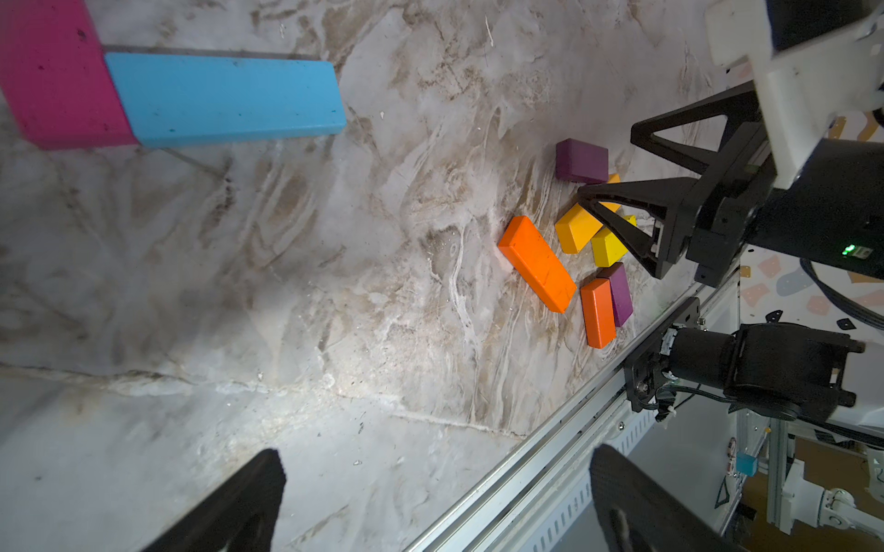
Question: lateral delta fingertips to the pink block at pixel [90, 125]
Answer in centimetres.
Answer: Roughly 12.8 centimetres to the left.

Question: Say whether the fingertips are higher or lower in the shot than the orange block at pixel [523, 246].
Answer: In the shot, the fingertips appear lower than the orange block at pixel [523, 246].

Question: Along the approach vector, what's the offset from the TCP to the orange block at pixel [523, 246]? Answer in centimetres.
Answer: 16.5 centimetres or so.

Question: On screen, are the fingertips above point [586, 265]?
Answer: No.

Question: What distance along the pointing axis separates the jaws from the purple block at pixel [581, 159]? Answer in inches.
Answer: About 8.9 inches, forward only.

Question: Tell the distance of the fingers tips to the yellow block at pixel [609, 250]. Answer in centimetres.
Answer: Around 28.3 centimetres to the yellow block at pixel [609, 250].

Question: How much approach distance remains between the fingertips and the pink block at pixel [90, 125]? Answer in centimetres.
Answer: The pink block at pixel [90, 125] is 6.5 centimetres ahead.

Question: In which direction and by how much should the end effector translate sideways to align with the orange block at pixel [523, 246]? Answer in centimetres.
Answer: 6.7 centimetres to the right, more or less.

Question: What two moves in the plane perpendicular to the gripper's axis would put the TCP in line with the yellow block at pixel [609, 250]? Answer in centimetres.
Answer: The in-plane displacement from the gripper axis to the yellow block at pixel [609, 250] amounts to 17.1 centimetres to the right and 2.0 centimetres down.

